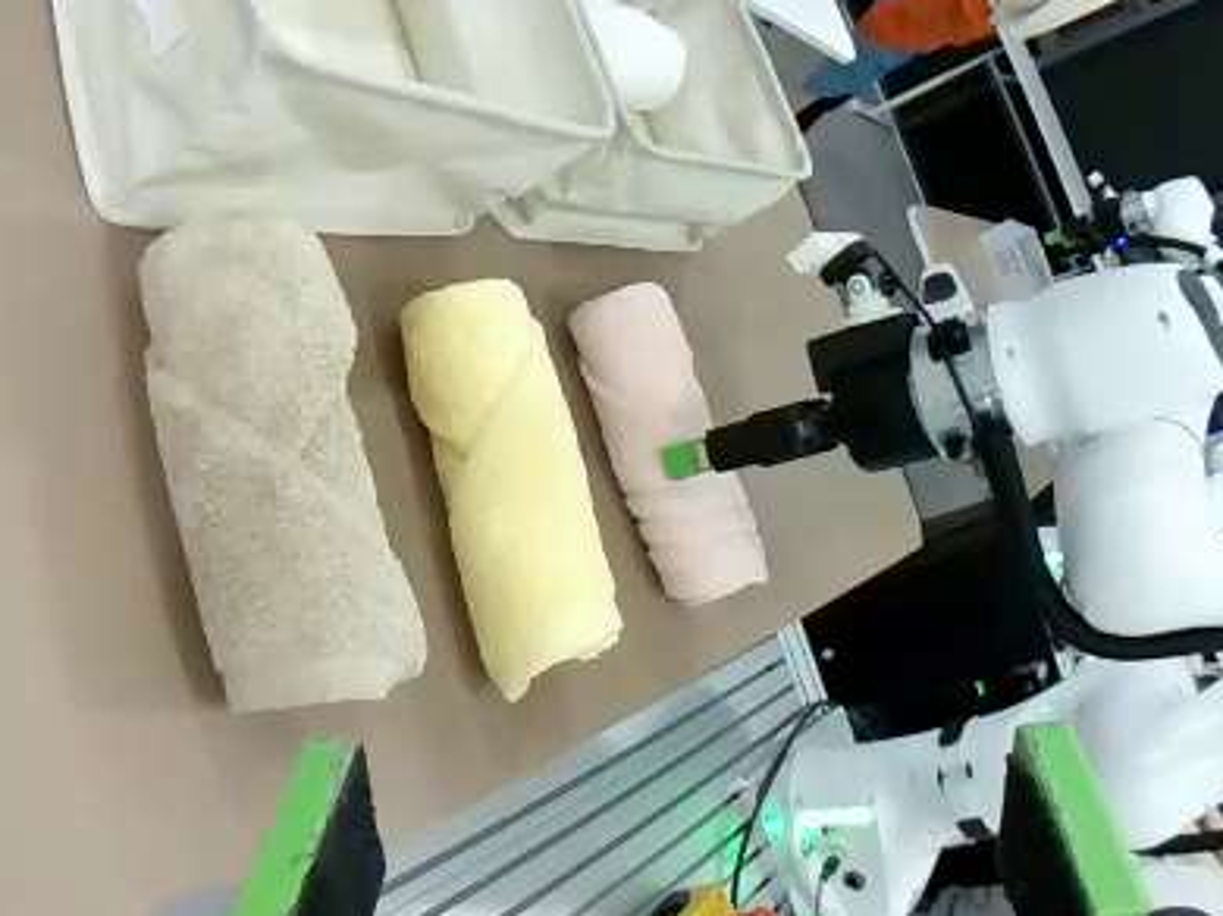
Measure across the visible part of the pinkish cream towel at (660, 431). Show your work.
Actual size ≈ 21.5 cm
Opposite edges: (609, 296), (724, 598)
Size in pixels = √((724 − 609)² + (598 − 296)²) = 323 px
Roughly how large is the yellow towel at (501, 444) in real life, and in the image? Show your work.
Actual size ≈ 20.2 cm
Opposite edges: (460, 287), (558, 660)
Size in pixels = √((558 − 460)² + (660 − 287)²) = 386 px
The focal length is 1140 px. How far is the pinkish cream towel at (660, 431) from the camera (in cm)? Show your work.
Depth = focal length × actual size ÷ size in pixels = 1140 × 21.5 ÷ 323 = 75.9 cm
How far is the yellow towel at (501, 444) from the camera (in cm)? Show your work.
Depth = focal length × actual size ÷ size in pixels = 1140 × 20.2 ÷ 386 = 59.7 cm
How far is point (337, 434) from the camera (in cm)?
46.0
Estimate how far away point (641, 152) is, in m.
0.70
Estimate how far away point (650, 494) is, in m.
0.75
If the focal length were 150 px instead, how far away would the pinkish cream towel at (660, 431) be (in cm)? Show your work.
Depth = focal length × actual size ÷ size in pixels = 150 × 21.5 ÷ 323 = 10.0 cm
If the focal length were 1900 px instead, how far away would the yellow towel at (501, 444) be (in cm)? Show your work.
Depth = focal length × actual size ÷ size in pixels = 1900 × 20.2 ÷ 386 = 99.4 cm
